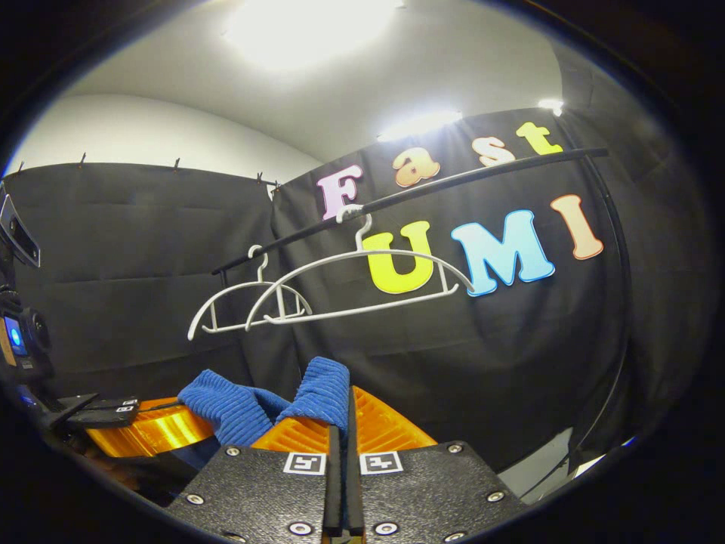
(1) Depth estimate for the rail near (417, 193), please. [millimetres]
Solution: About 341 millimetres from the camera.
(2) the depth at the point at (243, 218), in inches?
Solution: Its depth is about 44.5 inches.
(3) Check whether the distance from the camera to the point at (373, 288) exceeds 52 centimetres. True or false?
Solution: true
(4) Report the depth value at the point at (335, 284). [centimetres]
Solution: 109.1 centimetres.
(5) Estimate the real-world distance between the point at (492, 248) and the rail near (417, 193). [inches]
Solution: Looks like 24.3 inches.
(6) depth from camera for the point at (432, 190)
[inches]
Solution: 13.1 inches.
